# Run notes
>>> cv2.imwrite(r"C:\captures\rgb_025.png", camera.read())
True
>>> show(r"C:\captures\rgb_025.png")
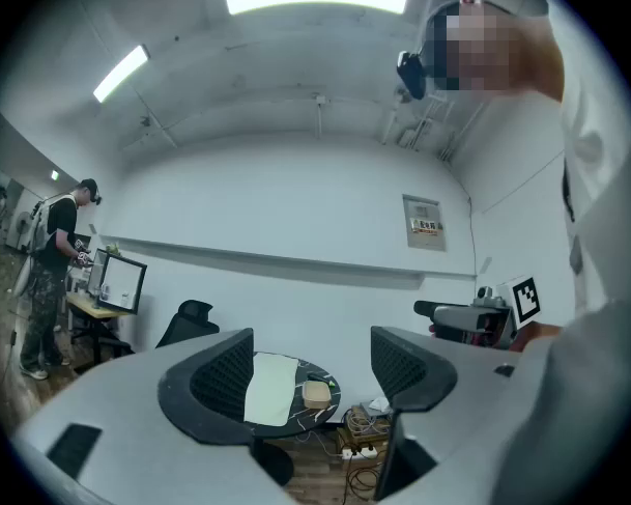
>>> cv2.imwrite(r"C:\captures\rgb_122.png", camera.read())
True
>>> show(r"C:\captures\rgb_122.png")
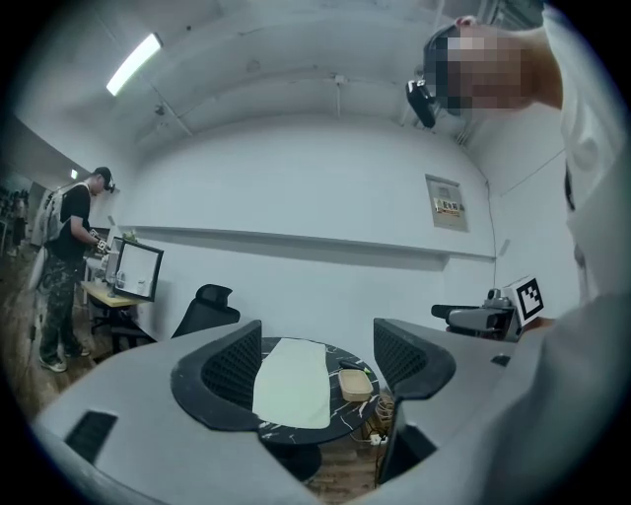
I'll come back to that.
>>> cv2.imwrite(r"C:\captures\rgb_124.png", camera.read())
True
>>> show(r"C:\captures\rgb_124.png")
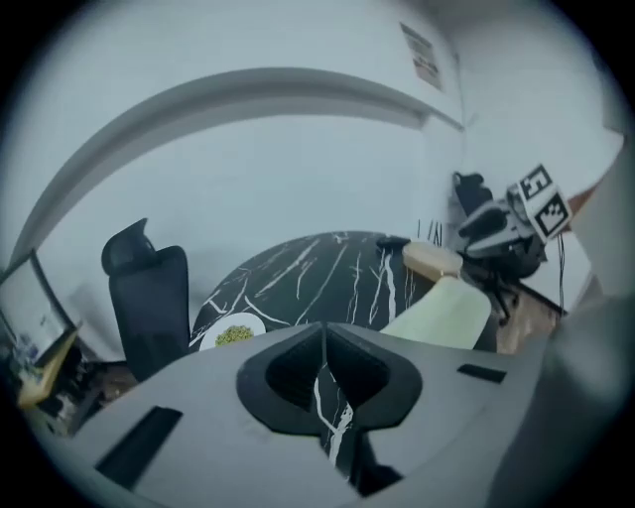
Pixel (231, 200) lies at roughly 0.621 m from the camera.
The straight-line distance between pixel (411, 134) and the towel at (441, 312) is 1.204 m.
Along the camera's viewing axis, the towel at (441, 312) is 0.253 m out.
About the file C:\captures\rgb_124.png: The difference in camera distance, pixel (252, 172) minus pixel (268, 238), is -0.150 m.
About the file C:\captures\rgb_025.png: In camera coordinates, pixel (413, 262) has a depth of 1.135 m.
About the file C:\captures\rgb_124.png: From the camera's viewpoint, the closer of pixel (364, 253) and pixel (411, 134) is pixel (364, 253).
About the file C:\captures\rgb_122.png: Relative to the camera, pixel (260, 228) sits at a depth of 1.123 m.
